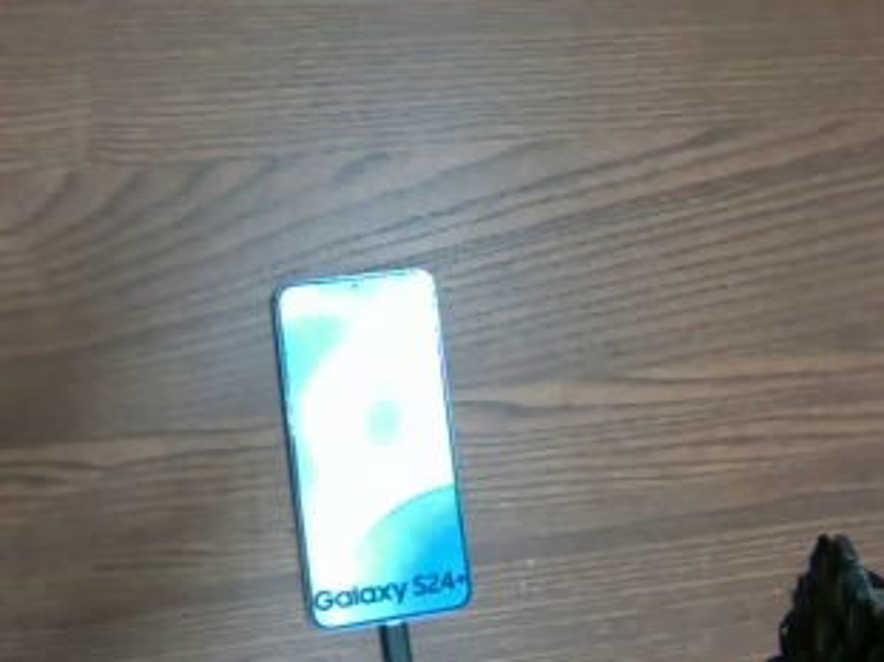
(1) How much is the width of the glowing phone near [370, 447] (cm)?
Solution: 7.4 cm
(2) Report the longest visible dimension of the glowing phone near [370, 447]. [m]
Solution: 0.156 m
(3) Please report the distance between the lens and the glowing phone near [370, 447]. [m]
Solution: 0.425 m
